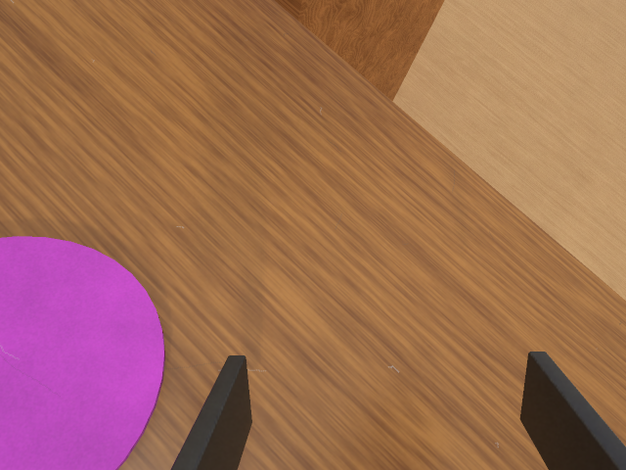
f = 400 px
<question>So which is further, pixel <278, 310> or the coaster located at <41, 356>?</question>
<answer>Pixel <278, 310></answer>
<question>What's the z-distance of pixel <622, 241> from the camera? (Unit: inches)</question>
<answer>58.0 in</answer>
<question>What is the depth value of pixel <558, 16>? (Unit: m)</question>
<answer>2.237 m</answer>
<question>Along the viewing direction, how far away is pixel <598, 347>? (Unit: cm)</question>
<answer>17.3 cm</answer>
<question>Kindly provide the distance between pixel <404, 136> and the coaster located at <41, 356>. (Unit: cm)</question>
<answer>17.5 cm</answer>
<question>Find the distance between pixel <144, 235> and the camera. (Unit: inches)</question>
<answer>6.0 in</answer>
